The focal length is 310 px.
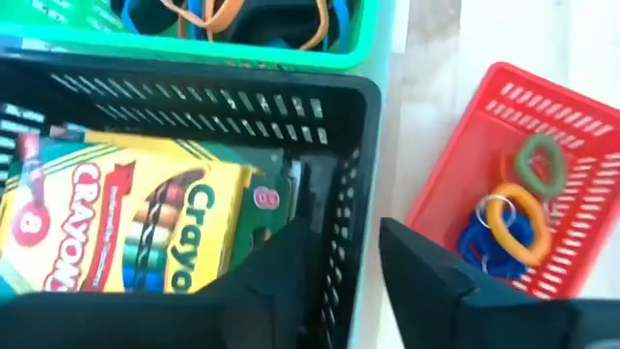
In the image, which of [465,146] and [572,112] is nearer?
[572,112]

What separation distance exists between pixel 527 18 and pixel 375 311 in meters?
0.294

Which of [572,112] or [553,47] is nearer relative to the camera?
[572,112]

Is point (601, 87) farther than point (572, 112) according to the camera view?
Yes

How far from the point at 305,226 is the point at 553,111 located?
9.20 inches

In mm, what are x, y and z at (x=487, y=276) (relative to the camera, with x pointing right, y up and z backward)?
(37, -21, -66)

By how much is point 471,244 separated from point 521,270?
0.121ft

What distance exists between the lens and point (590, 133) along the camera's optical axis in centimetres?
22.9

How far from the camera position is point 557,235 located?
0.227 meters

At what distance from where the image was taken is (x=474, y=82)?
28.0cm

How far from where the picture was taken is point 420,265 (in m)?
0.073

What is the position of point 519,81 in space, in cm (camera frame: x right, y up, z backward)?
(15.0, 7.0, -22.6)

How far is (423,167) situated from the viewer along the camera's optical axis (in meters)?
0.276

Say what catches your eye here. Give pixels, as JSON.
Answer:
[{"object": "crayon box", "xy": [115, 228]}, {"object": "black basket", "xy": [358, 145]}]

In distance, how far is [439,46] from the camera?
0.289m

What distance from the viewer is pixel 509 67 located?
22.2cm

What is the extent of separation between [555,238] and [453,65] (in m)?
0.166

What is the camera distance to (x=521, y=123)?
10.14 inches
